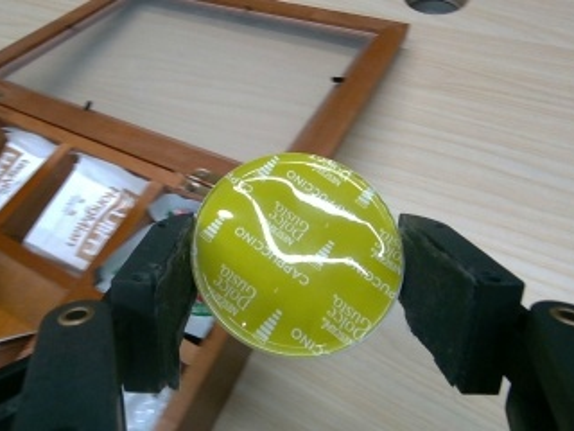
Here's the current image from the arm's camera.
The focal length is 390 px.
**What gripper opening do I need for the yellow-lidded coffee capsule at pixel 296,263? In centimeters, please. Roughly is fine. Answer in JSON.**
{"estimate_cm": 5}

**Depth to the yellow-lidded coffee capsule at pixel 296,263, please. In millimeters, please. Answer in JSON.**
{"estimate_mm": 84}

